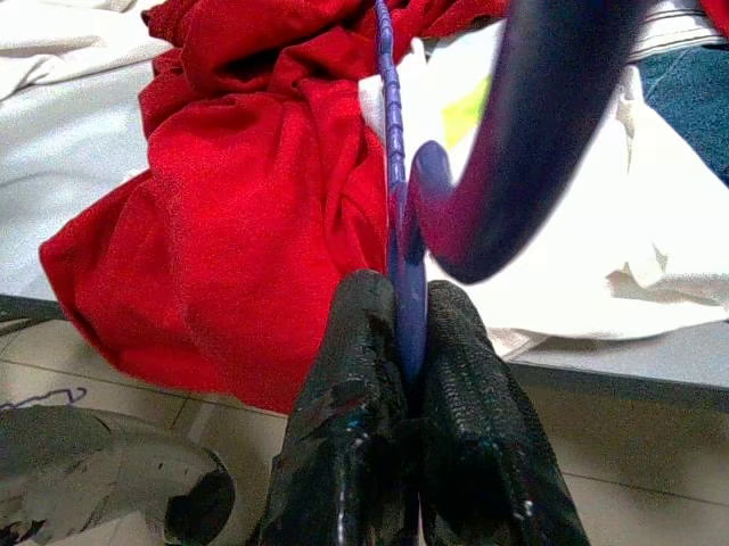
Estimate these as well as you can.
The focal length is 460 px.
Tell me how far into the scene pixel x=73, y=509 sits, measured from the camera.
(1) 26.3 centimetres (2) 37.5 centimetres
(2)
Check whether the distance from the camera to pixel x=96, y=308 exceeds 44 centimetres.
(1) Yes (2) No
(2)
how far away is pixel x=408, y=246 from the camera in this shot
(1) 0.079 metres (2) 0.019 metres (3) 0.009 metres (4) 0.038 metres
(1)
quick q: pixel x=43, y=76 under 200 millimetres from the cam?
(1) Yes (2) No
(2)
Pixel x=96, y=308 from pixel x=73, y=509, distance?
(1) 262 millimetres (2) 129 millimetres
(1)
